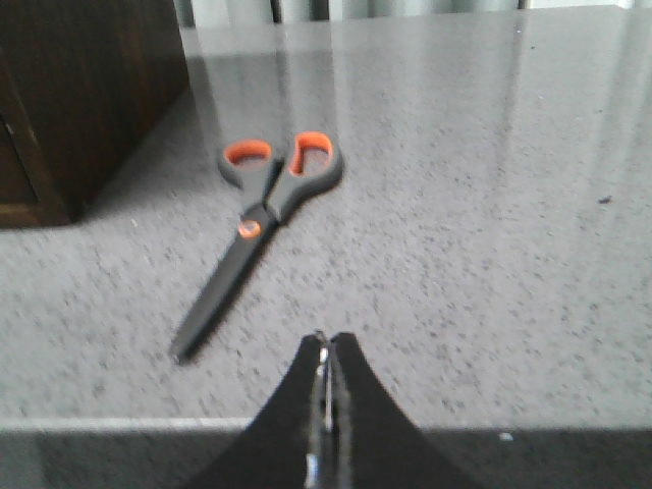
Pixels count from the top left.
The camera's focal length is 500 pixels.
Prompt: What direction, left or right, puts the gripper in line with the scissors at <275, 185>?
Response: left

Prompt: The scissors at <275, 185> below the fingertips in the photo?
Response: no

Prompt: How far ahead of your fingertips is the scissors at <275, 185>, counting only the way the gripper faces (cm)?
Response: 18.1 centimeters

